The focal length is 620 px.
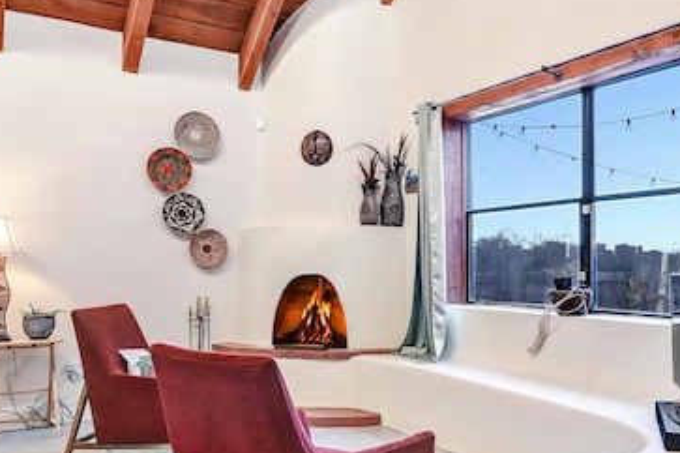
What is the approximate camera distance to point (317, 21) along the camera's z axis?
18.1 feet

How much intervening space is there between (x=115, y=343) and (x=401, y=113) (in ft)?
9.18

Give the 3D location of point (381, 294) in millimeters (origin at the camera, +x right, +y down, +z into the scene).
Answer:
(342, 555, 4986)

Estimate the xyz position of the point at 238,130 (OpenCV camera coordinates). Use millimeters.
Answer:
(-882, -852, 5780)

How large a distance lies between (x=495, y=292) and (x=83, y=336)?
2696 millimetres

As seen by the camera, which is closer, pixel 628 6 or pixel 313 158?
pixel 628 6

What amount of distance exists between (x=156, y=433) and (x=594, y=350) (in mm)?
2493

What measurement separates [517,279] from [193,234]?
9.09ft

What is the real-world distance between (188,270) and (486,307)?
8.47 ft

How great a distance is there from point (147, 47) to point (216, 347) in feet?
8.38

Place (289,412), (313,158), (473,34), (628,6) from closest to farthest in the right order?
(289,412)
(628,6)
(473,34)
(313,158)

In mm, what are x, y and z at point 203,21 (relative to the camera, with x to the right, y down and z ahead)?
(-1130, -1721, 5553)

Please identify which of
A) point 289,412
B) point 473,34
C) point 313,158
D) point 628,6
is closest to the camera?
point 289,412

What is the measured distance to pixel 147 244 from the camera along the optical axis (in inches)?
209

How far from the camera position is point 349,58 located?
5394 millimetres

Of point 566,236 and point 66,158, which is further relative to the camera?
point 66,158

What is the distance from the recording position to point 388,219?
16.7ft

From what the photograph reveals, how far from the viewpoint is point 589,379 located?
3.40m

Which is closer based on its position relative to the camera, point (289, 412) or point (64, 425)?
point (289, 412)

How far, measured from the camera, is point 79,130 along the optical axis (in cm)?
516

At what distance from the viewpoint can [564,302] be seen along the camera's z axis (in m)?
3.58

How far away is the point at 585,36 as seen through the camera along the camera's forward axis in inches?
142

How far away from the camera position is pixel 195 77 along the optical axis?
5.66m
